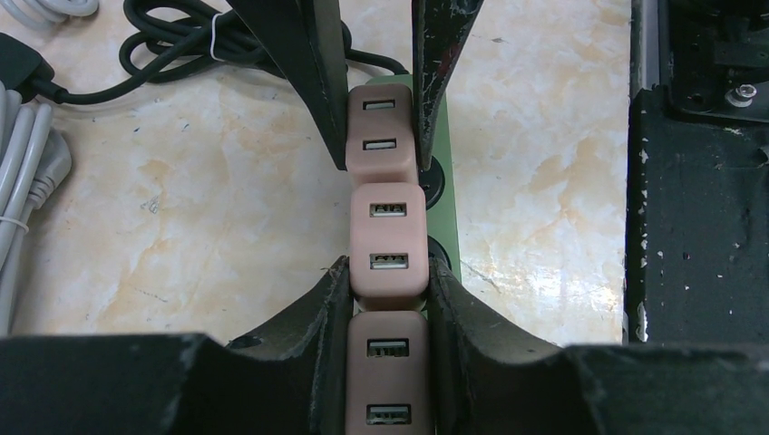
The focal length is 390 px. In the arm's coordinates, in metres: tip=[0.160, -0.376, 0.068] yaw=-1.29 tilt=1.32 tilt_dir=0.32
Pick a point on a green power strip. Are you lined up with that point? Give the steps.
Green power strip: pixel (442, 215)
Where the gripper would land if lowered straight down: (391, 268)
Offset right in the picture ≈ 0.020 m
Offset up in the picture ≈ 0.033 m
Picture right, in the arm's axes = (cos(yaw), sin(yaw)) = (cos(-1.29), sin(-1.29)) = (0.277, -0.961)
Picture up, in the arm's axes = (-sin(yaw), cos(yaw)) = (0.961, 0.277)
Move = offset right * picture right + offset up * picture up = 0.020 * (0.277, -0.961) + 0.033 * (0.961, 0.277) = (0.037, -0.010) m
Goal = tip + move = (0.160, -0.376) + (0.037, -0.010) = (0.197, -0.386) m
Length of the move = sqrt(0.037^2 + (-0.010)^2) = 0.038 m
Lined up (within 0.02 m)? 0.038 >= 0.02, so no
